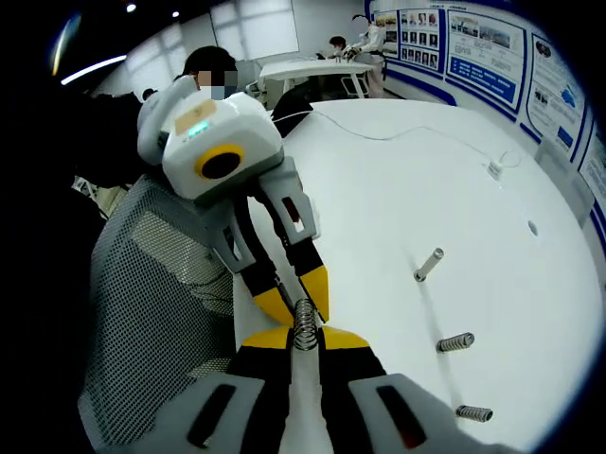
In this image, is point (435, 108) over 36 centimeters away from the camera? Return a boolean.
true
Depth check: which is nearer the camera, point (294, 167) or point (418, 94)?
point (294, 167)
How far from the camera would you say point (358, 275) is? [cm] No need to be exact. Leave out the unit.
23
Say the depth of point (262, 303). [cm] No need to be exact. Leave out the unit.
14
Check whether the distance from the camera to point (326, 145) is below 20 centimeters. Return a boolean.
false
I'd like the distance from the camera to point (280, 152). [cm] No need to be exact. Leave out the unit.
13
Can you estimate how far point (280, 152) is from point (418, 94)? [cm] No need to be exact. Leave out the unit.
354
